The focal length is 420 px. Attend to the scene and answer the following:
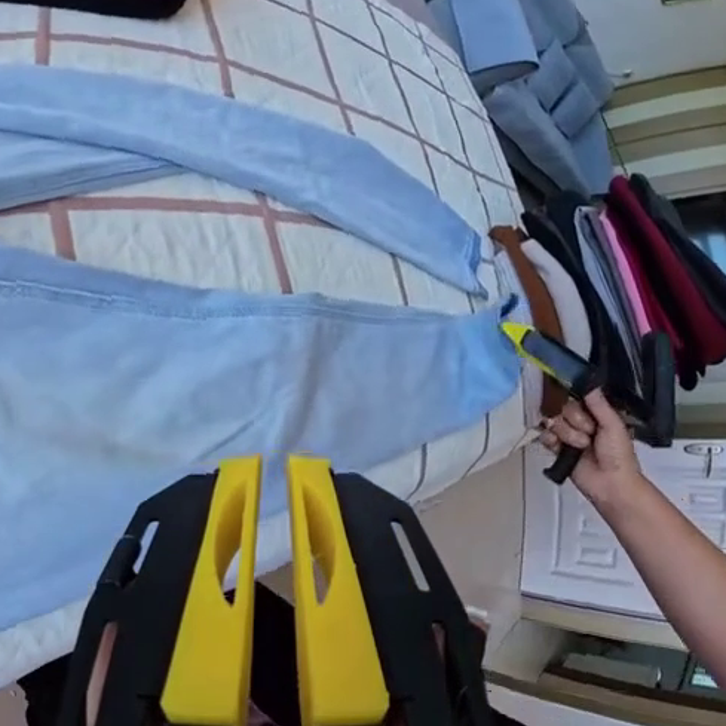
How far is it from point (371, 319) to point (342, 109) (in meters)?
0.297

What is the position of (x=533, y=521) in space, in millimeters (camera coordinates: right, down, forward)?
(999, 827, 2180)

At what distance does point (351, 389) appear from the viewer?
15.50 inches

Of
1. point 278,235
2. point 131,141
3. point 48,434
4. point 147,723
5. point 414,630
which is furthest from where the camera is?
point 278,235

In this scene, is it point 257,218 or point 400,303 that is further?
point 400,303

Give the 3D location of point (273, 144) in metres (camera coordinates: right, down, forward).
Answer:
(-0.075, -0.219, 0.387)

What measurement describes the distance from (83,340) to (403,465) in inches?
13.25

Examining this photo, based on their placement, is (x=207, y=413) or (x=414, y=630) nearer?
(x=414, y=630)

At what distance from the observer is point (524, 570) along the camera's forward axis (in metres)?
2.197

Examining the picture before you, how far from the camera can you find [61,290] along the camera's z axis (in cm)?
21.6

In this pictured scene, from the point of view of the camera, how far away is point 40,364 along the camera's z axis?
198 millimetres

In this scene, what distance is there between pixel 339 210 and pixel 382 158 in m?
0.136

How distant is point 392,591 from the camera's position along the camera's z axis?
77 millimetres

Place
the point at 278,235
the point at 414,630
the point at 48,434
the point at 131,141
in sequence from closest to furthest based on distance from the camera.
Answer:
the point at 414,630, the point at 48,434, the point at 131,141, the point at 278,235

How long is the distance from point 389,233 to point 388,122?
0.221 metres

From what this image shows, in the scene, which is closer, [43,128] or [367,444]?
[43,128]

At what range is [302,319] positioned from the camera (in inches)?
14.24

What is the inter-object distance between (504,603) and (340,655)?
96.62 inches

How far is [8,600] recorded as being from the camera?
15.2 centimetres

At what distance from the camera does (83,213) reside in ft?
0.793

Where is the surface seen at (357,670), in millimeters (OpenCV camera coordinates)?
(1, 51, 58)

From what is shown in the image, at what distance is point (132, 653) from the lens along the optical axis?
51 mm

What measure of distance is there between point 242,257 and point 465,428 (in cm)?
36.5
